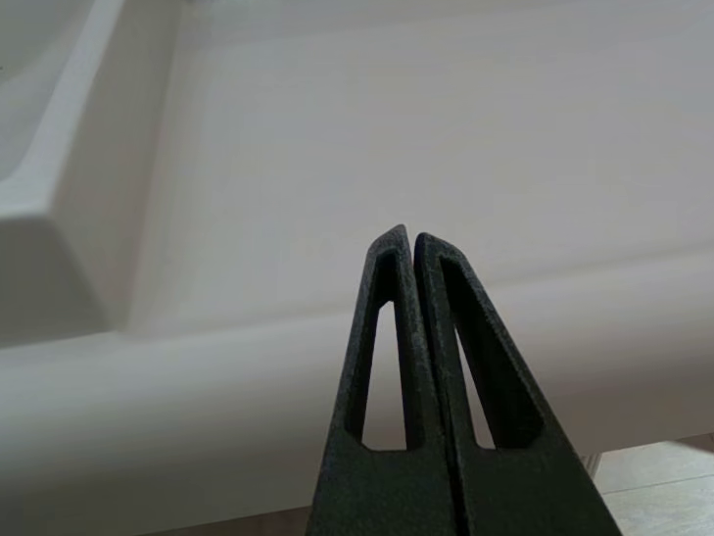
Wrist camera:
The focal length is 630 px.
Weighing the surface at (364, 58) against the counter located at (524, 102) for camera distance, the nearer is the counter located at (524, 102).
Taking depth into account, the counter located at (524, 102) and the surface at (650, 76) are 68 mm apart.
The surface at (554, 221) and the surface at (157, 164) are 180 mm apart.
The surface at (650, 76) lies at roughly 312 mm from the camera.
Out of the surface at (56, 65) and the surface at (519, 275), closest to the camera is the surface at (519, 275).
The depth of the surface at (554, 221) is 244 mm.
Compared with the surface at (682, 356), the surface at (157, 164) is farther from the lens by 89 mm.
